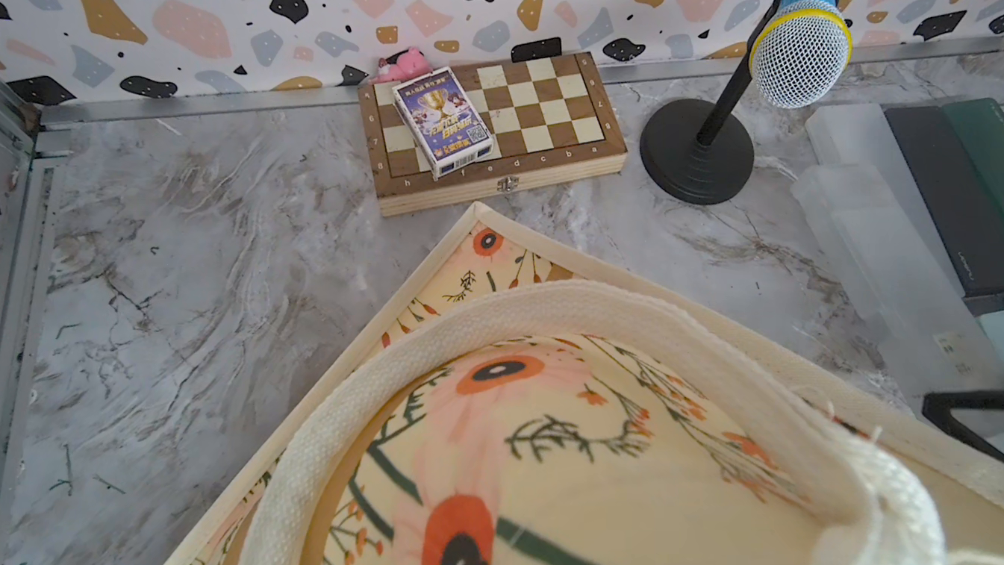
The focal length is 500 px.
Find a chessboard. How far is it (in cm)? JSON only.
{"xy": [539, 100], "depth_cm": 48.7}
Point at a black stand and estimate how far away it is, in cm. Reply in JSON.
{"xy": [699, 156], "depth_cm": 50.0}
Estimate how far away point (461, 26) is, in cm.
50.3
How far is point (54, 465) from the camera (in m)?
0.374
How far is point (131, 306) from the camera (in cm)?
41.9
